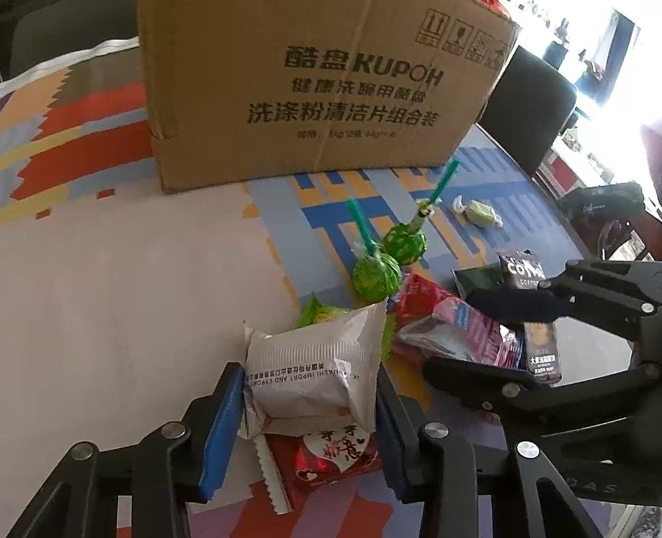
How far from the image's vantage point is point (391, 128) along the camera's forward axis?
0.200m

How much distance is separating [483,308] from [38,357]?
0.234 m

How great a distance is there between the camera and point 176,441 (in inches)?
2.55

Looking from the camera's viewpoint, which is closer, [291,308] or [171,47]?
[171,47]

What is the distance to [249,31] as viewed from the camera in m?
0.110

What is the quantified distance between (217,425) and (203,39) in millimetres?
148

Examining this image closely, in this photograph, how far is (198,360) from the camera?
13.0cm

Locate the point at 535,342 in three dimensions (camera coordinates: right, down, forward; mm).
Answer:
(128, 43, 165)

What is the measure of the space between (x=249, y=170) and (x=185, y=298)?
0.090 meters

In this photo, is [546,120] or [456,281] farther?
[546,120]

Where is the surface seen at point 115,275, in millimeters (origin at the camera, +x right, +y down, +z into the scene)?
(-113, 2, 141)

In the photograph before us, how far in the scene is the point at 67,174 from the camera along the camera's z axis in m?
0.169

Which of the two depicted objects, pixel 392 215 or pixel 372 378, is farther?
pixel 392 215

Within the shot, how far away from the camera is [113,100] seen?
0.759 feet

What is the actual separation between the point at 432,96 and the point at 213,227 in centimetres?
16.3

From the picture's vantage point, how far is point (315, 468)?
0.101 meters

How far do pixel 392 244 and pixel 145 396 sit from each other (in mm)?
145

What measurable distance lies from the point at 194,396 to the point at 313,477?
0.061m

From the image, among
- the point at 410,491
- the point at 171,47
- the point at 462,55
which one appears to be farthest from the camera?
the point at 462,55

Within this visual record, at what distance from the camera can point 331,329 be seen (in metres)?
0.114

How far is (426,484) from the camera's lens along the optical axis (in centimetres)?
6.0

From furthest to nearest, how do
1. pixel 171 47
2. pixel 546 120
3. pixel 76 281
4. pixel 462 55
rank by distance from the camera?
1. pixel 546 120
2. pixel 462 55
3. pixel 76 281
4. pixel 171 47

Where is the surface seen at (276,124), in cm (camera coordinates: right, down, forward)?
(-2.9, -8.2, 16.5)
